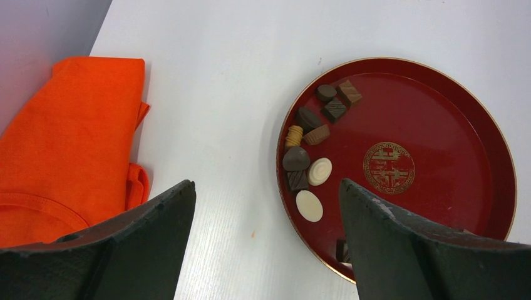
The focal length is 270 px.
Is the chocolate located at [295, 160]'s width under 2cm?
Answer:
No.
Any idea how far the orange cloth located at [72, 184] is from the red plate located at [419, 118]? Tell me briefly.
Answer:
About 45.4cm, straight-line.
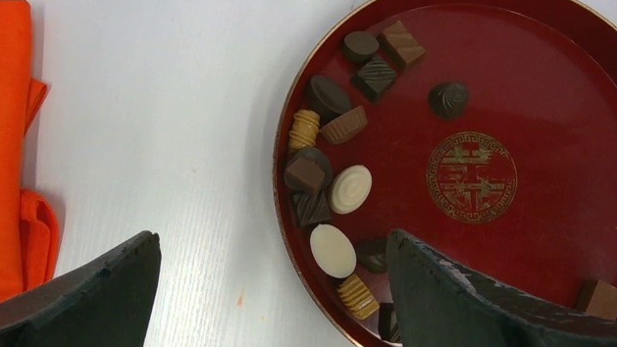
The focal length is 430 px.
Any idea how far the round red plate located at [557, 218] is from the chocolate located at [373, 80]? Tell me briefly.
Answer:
About 17.4cm, straight-line.
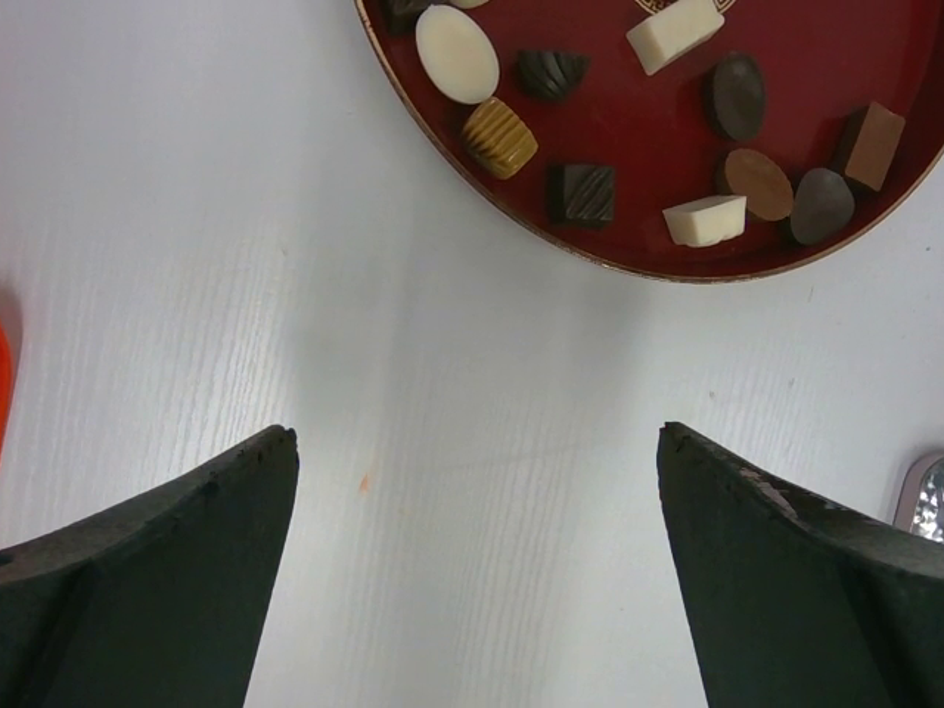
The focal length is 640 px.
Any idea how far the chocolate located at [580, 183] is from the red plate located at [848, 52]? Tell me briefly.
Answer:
About 15.7cm, straight-line.
